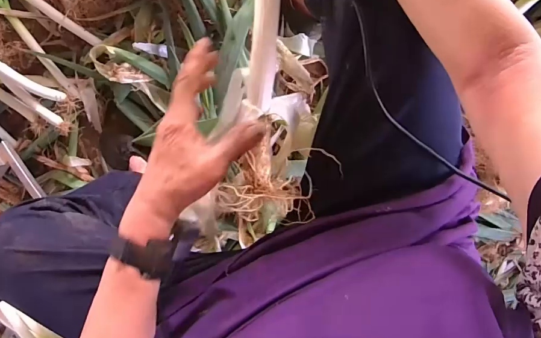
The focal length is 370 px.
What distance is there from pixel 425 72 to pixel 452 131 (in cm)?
6.8

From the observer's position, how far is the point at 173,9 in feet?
2.257

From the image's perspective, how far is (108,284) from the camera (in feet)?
0.952

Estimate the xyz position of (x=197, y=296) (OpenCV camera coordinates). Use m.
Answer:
(-0.075, 0.136, 0.373)

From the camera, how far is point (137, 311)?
0.968ft

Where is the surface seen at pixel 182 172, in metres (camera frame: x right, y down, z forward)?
(-0.072, 0.003, 0.300)

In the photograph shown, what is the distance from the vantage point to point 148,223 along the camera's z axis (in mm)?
300

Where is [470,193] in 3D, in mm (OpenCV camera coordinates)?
(221, 29, 366)

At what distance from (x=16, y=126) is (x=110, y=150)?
29.9 cm

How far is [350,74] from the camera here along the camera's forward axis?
13.68 inches

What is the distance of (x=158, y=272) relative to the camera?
12.26 inches

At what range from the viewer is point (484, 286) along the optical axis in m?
0.204

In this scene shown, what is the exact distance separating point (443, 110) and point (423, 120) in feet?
0.110

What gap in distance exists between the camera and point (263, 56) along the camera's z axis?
0.328m

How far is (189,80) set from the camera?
30.9 cm
